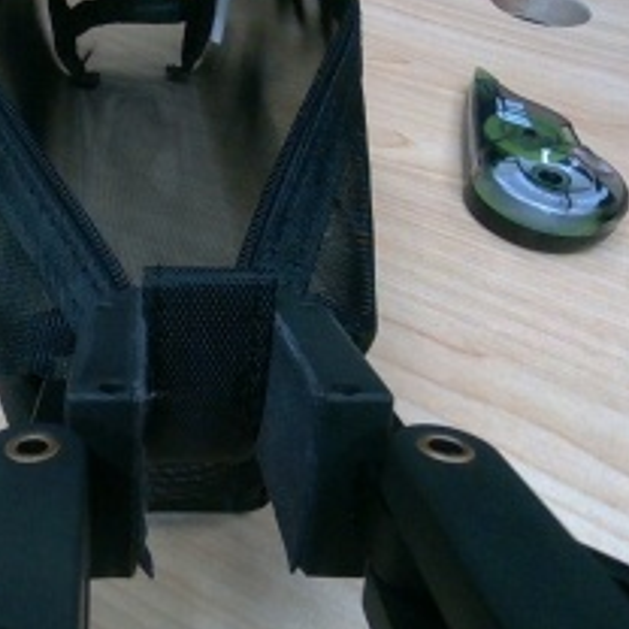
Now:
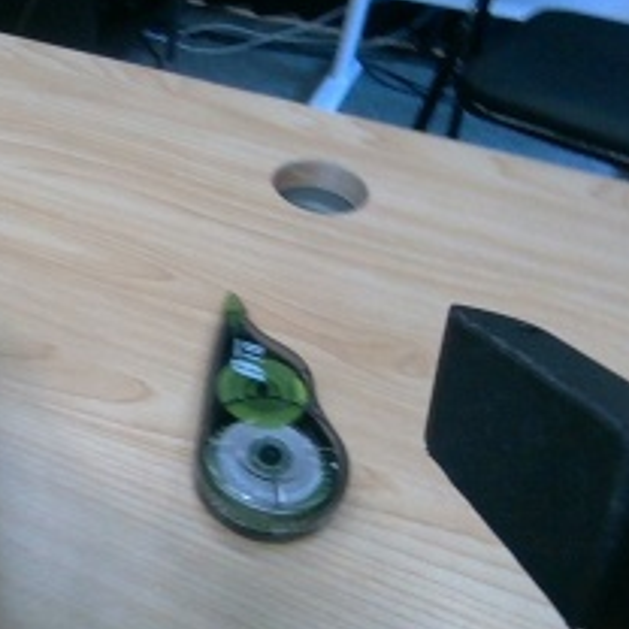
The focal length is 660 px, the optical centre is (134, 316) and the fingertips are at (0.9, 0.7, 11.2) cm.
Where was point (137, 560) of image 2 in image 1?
[426, 254]
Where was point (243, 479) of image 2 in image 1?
[533, 187]
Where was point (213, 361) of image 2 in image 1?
[471, 117]
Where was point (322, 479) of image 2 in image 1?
[603, 198]
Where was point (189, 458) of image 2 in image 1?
[456, 188]
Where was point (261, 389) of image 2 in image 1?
[529, 133]
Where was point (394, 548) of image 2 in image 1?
out of view
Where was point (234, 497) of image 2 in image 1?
[524, 201]
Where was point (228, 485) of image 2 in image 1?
[517, 192]
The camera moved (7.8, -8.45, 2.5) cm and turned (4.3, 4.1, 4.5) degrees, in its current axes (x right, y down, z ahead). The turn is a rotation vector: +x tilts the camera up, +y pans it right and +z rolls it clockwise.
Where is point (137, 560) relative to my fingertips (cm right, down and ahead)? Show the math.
In image 1: (426, 254)
Lens distortion: small
Corrected for the turn = (426, 254) rotated by (-4.3, -4.1, -4.5) degrees = (366, 285)
Parallax in y = 285 - 560 = -275 px
Pixels from centre = 285 - 316 = -31 px
Depth = (focal length × move down - pixels from centre × move ahead) / parallax = (660 × (-8.45) - (-31) × 2.5) / (-275) = (-5577 - (-77.5)) / (-275) = -5499.5 / (-275) = 20.0 cm
Right of the camera = (x - centre x) × depth / focal length = (137 - 134) × 20.0 / 660 = 0.1 cm
Down from the camera = (y - centre y) × depth / focal length = (560 - 316) × 20.0 / 660 = 7.4 cm
From the fingertips = (right, down, depth) - fingertips = (0.1, 7.4, 20.0) - (0.9, 0.7, 11.2) = (-0.8, 6.7, 8.8) cm
Between the fingers? no
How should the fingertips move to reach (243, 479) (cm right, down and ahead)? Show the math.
In image 1: (533, 187)
Lens distortion: small
Corrected for the turn = (533, 187) rotated by (-4.3, -4.1, -4.5) degrees = (458, 214)
Parallax in y = 214 - 479 = -265 px
Pixels from centre = 214 - 316 = -102 px
Depth = (focal length × move down - pixels from centre × move ahead) / parallax = (660 × (-8.45) - (-102) × 2.5) / (-265) = (-5577 - (-255)) / (-265) = -5322 / (-265) = 20.1 cm
Right of the camera = (x - centre x) × depth / focal length = (243 - 134) × 20.1 / 660 = 3.3 cm
Down from the camera = (y - centre y) × depth / focal length = (479 - 316) × 20.1 / 660 = 5.0 cm
From the fingertips = (right, down, depth) - fingertips = (3.3, 5.0, 20.1) - (0.9, 0.7, 11.2) = (2.4, 4.3, 8.9) cm
Between the fingers? no
